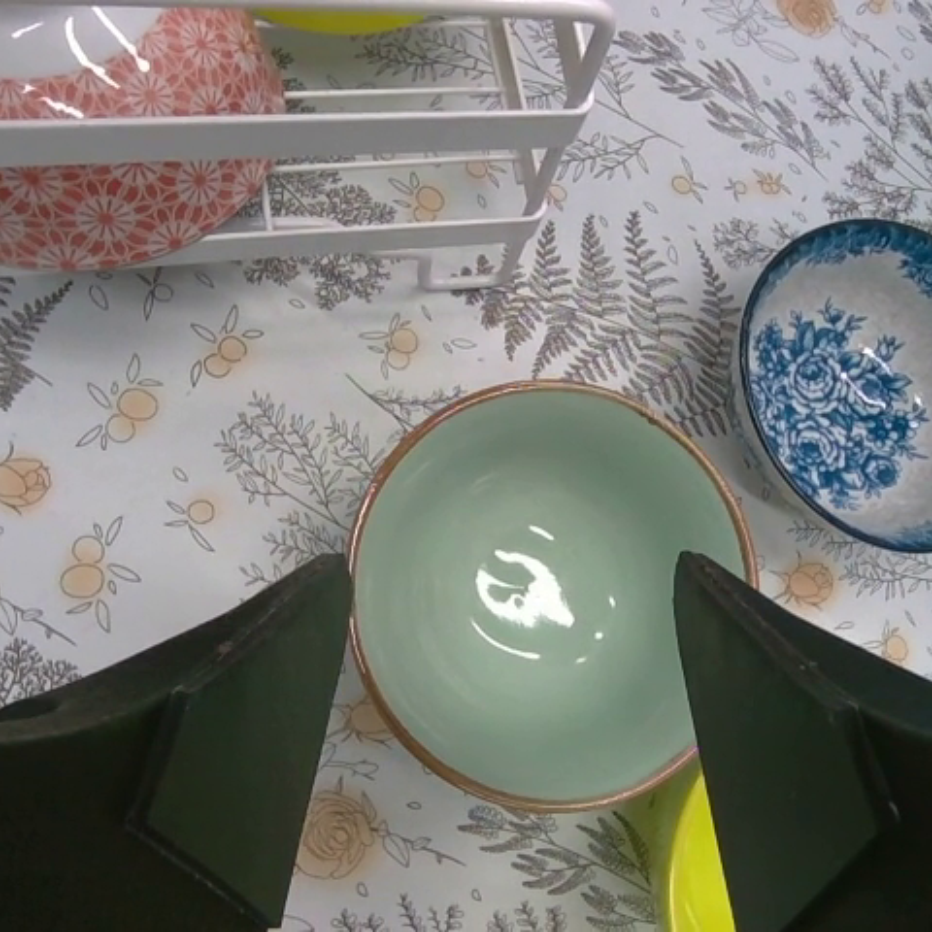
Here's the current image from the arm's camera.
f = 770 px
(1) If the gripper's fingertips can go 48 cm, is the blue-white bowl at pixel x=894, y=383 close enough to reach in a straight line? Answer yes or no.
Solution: Yes
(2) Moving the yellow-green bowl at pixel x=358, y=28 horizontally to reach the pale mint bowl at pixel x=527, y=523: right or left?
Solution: Right
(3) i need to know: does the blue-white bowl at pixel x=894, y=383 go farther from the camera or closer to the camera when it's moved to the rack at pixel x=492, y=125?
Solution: Closer
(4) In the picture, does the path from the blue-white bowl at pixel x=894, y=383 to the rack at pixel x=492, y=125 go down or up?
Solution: Up
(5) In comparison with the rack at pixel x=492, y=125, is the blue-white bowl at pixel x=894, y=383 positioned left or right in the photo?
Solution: Right
